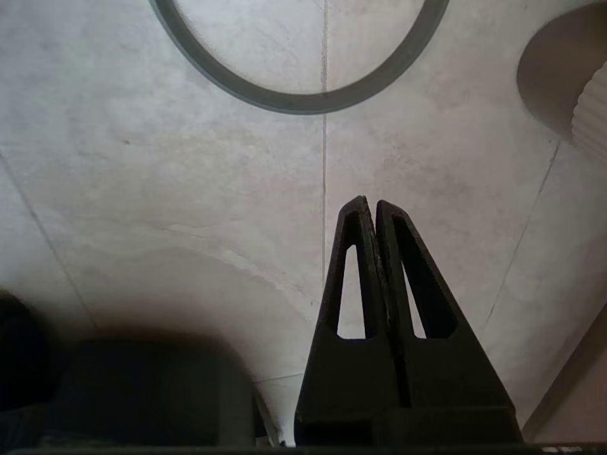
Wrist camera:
Camera-to-spot at pixel (326, 227) range (cm)? Just the number.
Answer: 51.4
Tell me how far it is between the spot at pixel (236, 295) and the spot at pixel (326, 227). (Unit: cm) Just the number.
Answer: 16.0
Can you see whether the spot at pixel (597, 34) or the spot at pixel (203, 317) is farther from the camera?
Answer: spot at pixel (203, 317)
Estimate, in the real 3D scene, the distance from the spot at pixel (47, 35) to the spot at pixel (597, 34). (Unit: cm) Just the number.
Answer: 47.0
Which is nearer to us in this shot, the spot at pixel (80, 321) or the spot at pixel (47, 35)?
Answer: spot at pixel (47, 35)
From the camera's point of view, is the spot at pixel (236, 295) more than 100 cm away? Return a boolean.
Answer: false
